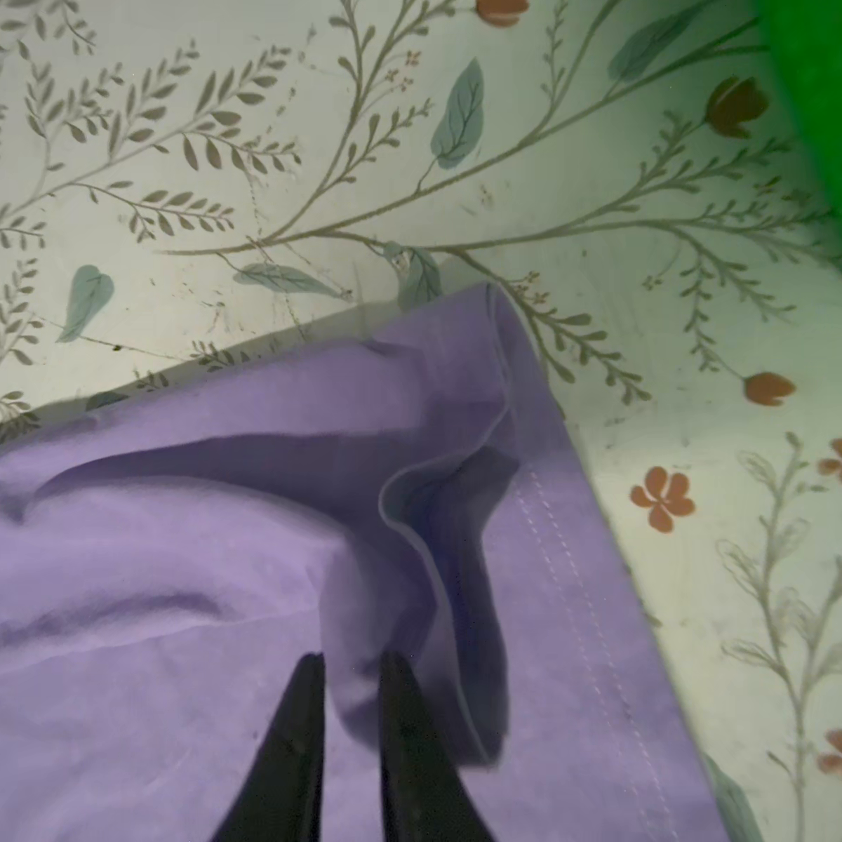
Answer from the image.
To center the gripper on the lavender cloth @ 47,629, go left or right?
left
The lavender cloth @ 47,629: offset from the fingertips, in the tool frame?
115 millimeters to the left, then 64 millimeters down, then 66 millimeters forward
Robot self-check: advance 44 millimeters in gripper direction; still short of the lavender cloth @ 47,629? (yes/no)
yes
